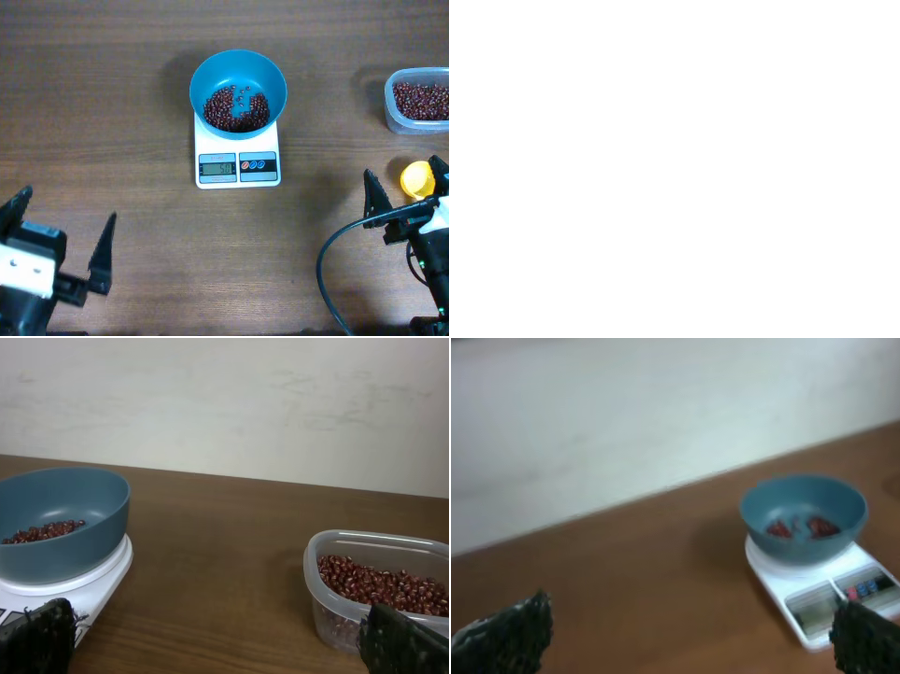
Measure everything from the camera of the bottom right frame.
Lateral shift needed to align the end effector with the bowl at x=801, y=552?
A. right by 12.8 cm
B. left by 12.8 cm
A. right by 12.8 cm

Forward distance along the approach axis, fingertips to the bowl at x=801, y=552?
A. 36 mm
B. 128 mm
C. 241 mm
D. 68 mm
C. 241 mm

